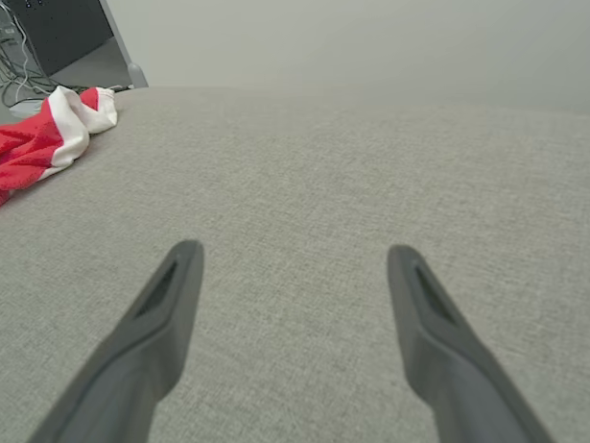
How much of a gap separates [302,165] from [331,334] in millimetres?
149

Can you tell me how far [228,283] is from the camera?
24.2cm

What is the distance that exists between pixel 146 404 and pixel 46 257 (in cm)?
26.6

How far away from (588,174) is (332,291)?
0.163 meters

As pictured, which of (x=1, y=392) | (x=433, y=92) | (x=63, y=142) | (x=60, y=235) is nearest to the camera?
(x=1, y=392)

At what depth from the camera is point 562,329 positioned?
18.1cm

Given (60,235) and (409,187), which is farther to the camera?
(60,235)

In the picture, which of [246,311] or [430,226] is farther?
[430,226]

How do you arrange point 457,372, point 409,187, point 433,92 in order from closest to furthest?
point 457,372 → point 409,187 → point 433,92

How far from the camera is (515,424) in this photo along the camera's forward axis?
6.5 centimetres

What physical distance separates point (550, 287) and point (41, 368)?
24.0 centimetres

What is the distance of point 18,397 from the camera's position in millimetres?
218

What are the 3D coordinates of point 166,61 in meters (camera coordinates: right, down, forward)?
(-0.271, -0.338, 0.991)

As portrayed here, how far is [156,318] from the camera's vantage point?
0.082 meters

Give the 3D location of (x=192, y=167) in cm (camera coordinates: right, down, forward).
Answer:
(-7.7, -4.1, 35.3)

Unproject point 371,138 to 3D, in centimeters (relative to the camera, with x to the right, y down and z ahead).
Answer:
(5.5, -6.0, 33.9)

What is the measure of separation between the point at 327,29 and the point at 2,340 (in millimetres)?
619

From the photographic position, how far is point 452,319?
0.085 m

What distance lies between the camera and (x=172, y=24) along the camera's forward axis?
91.4cm

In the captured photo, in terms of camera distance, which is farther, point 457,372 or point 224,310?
point 224,310

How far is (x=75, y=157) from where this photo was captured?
408 mm

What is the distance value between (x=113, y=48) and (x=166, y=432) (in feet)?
7.552

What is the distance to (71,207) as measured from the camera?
13.58 inches
